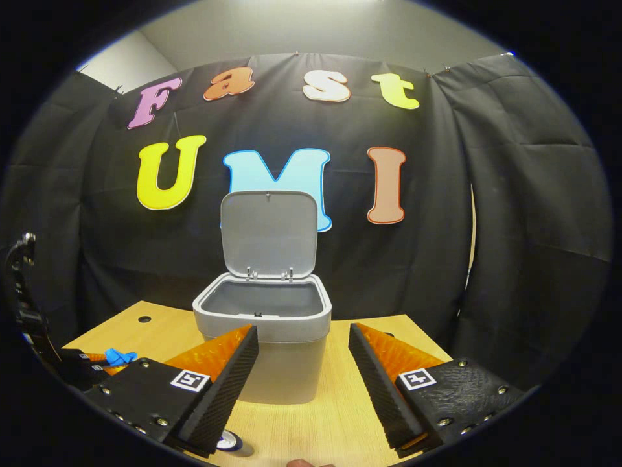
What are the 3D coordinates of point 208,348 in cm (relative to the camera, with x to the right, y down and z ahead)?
(-6.4, 8.1, 9.8)

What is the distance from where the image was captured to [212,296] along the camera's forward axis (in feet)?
1.048

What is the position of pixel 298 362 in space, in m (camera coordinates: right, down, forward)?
(-0.017, 0.218, 0.253)

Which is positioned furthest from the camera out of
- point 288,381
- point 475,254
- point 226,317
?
point 475,254

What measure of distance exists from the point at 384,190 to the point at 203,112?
0.747 metres

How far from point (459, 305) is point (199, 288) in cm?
101.7

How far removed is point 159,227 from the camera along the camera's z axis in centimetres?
59.6

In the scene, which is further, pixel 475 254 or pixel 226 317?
pixel 475 254

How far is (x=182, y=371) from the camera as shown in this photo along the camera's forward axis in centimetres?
6.1

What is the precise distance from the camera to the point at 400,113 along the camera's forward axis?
0.626 m

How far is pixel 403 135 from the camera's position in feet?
2.075

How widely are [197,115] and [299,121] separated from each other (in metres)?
0.400

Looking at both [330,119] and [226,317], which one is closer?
[226,317]

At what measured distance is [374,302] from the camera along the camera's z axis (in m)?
0.700

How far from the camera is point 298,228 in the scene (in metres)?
0.403

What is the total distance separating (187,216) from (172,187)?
13.1 centimetres

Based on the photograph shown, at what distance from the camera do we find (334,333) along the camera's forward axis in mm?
615

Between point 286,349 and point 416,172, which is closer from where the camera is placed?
point 286,349

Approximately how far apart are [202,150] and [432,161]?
82.9 centimetres

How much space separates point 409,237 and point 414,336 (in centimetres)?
39.2

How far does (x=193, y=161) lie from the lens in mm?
584

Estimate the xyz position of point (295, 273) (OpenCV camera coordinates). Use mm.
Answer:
(-33, 96, 429)

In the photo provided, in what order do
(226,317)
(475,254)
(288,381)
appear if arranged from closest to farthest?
(226,317), (288,381), (475,254)
